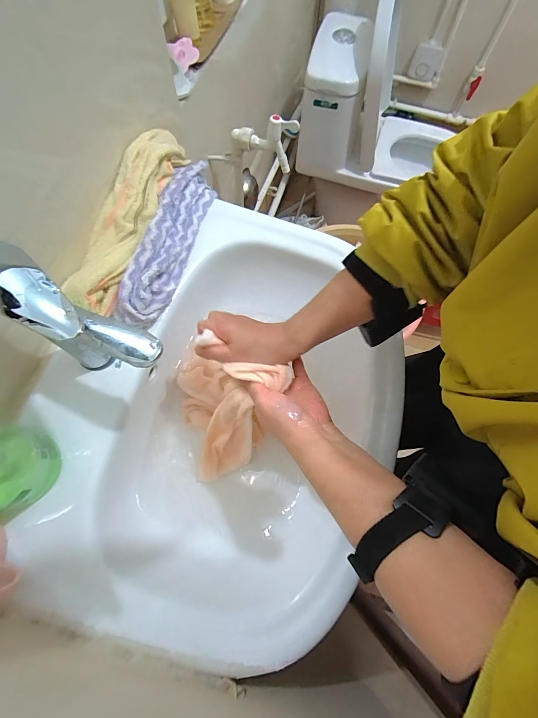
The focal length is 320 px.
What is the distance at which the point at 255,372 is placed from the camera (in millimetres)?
350

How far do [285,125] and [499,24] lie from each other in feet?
3.736

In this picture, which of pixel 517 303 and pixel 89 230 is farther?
pixel 89 230

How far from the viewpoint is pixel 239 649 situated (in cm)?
33.0

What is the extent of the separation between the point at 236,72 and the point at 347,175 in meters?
0.486

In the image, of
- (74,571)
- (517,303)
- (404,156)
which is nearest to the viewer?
(517,303)

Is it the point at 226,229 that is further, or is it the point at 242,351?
the point at 226,229

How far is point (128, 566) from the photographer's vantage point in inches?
14.57

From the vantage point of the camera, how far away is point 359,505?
0.252m

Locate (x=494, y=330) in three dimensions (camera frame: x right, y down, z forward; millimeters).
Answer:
(153, -19, 216)

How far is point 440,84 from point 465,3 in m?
0.225

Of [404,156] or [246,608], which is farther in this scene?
[404,156]

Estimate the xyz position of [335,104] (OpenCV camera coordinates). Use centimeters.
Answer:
(19.6, -74.9, 93.9)

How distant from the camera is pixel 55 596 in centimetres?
32.4

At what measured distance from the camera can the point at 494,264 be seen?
209mm

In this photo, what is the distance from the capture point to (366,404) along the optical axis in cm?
47.0

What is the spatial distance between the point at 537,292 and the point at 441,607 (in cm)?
20.1

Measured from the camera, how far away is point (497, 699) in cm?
15.5

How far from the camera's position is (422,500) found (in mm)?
250

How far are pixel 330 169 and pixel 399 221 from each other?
40.14 inches

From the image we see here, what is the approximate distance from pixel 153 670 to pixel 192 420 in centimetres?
28.4

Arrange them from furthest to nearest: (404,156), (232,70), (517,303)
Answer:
(404,156) → (232,70) → (517,303)

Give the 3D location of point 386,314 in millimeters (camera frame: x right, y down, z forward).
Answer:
(139, -53, 375)
